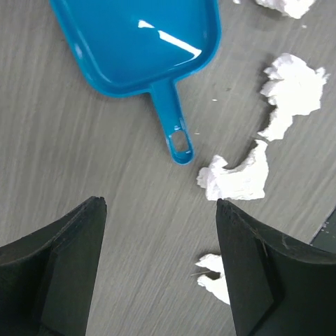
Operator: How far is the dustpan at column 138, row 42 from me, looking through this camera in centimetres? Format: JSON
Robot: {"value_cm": 23}
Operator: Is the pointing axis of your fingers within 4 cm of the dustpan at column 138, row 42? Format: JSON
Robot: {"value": true}
